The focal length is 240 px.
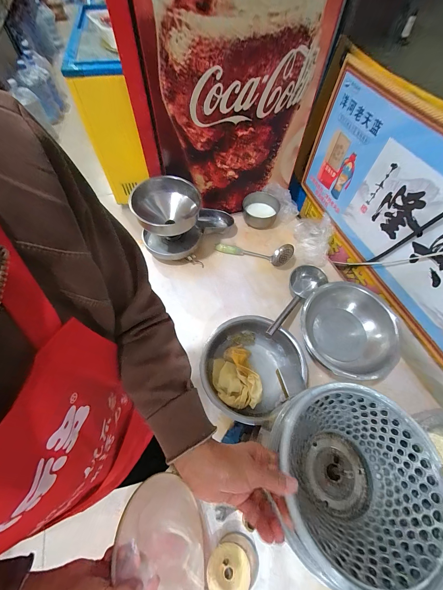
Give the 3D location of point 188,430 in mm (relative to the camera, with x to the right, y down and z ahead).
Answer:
(-39, 163, 296)

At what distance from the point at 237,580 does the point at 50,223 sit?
32.19 inches

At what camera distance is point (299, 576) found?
1.906 feet

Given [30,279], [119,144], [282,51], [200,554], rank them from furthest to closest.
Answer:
[119,144], [282,51], [200,554], [30,279]

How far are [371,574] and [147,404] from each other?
32.5 cm

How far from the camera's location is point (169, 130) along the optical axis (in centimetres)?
87.8

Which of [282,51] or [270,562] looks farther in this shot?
[282,51]

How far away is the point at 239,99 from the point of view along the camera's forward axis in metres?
0.819

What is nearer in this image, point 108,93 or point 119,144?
point 108,93

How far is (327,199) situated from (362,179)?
188mm

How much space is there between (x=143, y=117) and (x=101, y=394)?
906 mm

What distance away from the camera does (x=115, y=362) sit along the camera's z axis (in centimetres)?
31.6

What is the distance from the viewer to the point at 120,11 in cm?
62.7

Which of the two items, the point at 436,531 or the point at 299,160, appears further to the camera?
the point at 299,160

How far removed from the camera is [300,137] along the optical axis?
0.985 meters

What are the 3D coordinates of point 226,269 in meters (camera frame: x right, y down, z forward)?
(0.022, -0.107, 1.044)

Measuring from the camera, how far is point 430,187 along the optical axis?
0.675 meters

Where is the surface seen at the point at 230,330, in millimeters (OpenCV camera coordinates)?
(32, 125, 853)

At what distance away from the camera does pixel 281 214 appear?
1156mm

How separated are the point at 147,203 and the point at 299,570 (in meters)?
1.153

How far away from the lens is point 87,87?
50.97 inches

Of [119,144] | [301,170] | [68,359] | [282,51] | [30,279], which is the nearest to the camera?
[30,279]

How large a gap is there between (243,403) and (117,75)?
5.236 ft
